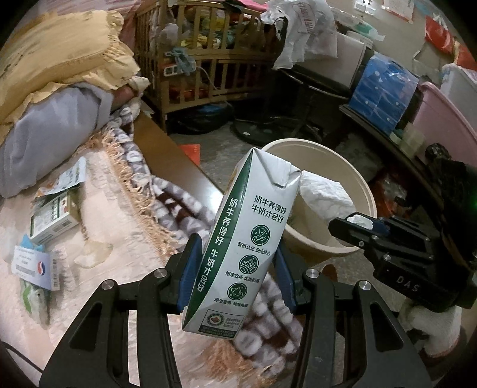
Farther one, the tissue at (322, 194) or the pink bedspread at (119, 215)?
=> Probably the pink bedspread.
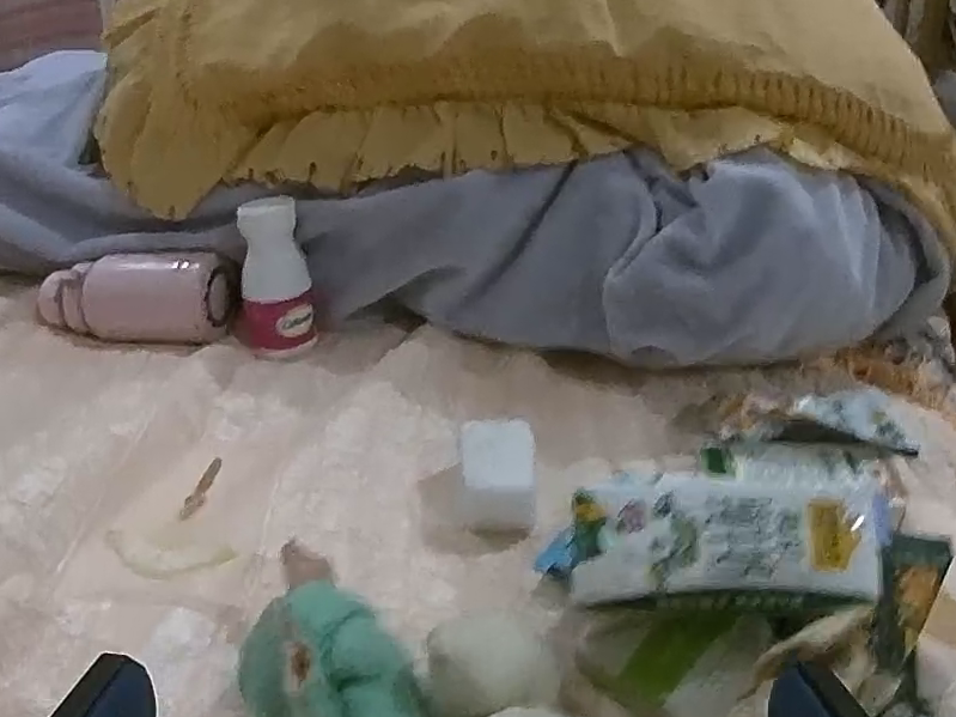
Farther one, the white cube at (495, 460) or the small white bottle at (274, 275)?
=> Probably the small white bottle.
